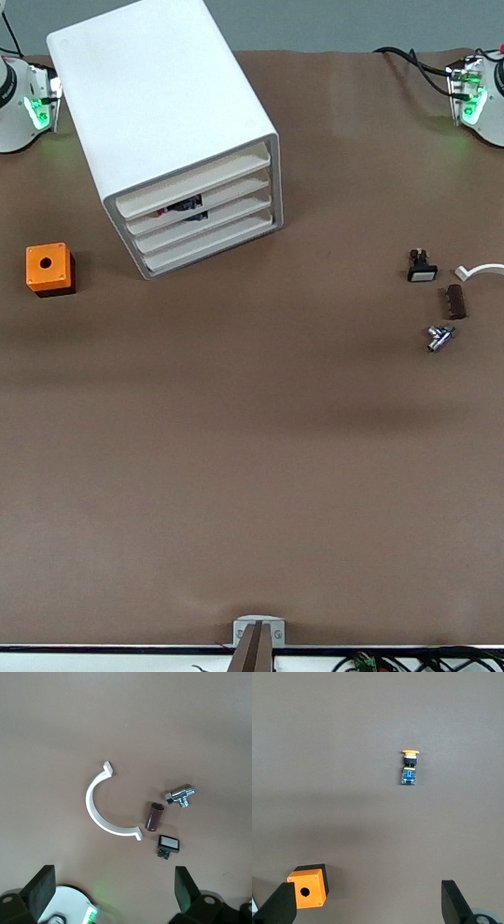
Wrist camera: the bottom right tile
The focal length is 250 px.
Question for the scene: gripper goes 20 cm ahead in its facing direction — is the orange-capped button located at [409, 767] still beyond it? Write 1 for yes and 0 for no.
1

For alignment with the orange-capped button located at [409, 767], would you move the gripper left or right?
right

